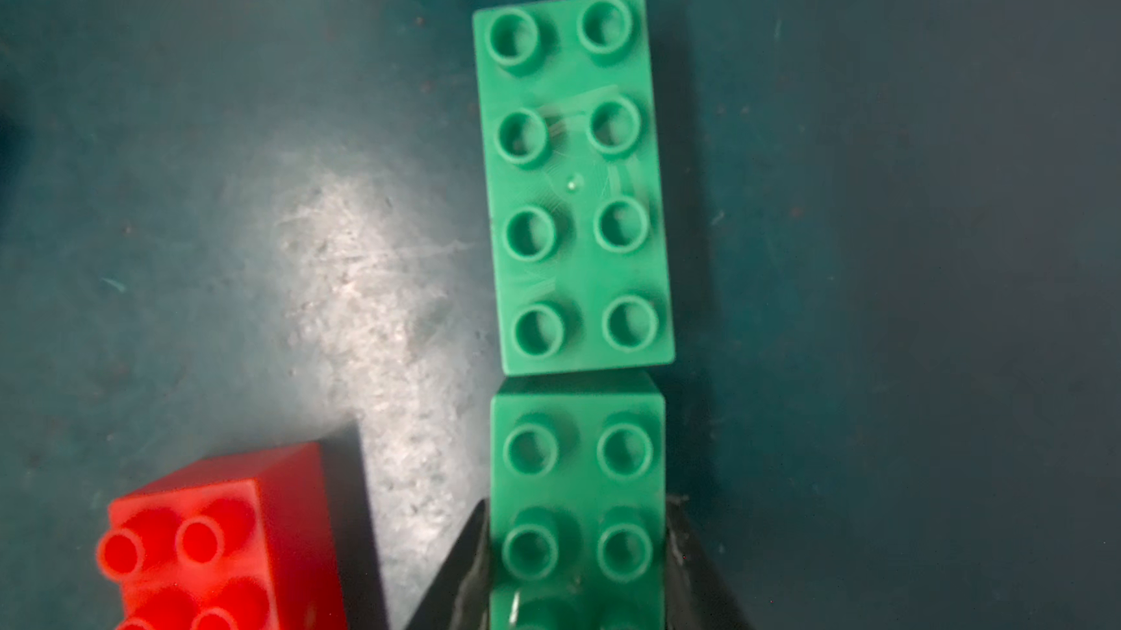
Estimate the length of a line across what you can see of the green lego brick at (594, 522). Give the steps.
Physical size ≈ 3.1 cm
Opposite edges: (490, 522), (665, 522)
Apparent size = 665 - 490 = 175 px
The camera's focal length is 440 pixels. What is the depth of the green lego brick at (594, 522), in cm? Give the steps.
Distance = focal length * physical size / apparent size = 440 * 3.1 / 175 = 7.8 cm
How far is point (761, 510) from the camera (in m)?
0.10
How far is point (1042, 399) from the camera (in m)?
0.10
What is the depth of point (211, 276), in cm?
11.1
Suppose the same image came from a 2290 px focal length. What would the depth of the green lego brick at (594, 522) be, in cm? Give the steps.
Distance = focal length * physical size / apparent size = 2290 * 3.1 / 175 = 40.6 cm
